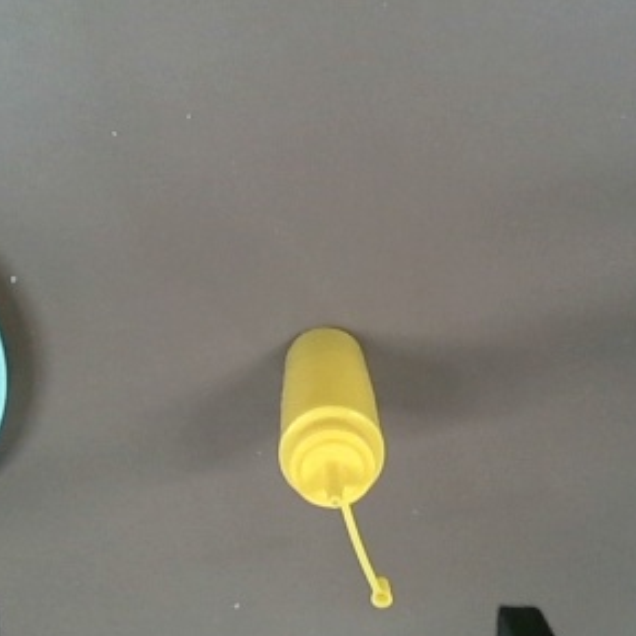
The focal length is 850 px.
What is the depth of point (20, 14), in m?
0.457
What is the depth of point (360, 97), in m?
0.469
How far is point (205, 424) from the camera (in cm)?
52.4
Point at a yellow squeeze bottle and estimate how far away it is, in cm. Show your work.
Location: (332, 437)
Endpoints: (284, 472), (383, 466)
Size in pixels = √((383 - 284)² + (472 - 466)²) = 99 px
Actual size ≈ 4.4 cm
Depth = focal length × actual size / size in pixels = 850 × 4.4 / 99 = 37.8 cm
